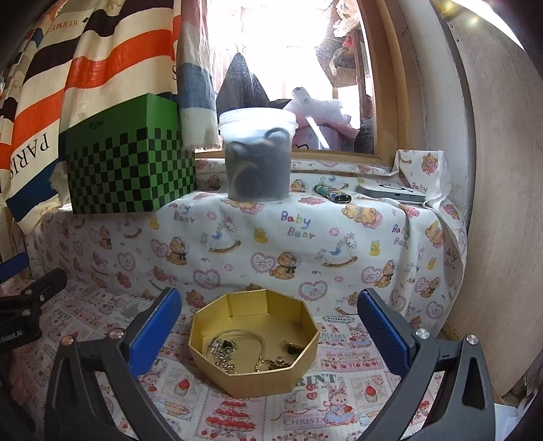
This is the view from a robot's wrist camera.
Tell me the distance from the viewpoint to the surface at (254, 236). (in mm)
225
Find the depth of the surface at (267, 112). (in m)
0.196
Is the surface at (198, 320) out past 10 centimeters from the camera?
yep
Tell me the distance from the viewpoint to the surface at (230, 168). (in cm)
23.0
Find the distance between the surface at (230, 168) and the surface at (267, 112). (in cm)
7.7
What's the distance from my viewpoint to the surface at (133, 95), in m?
0.247
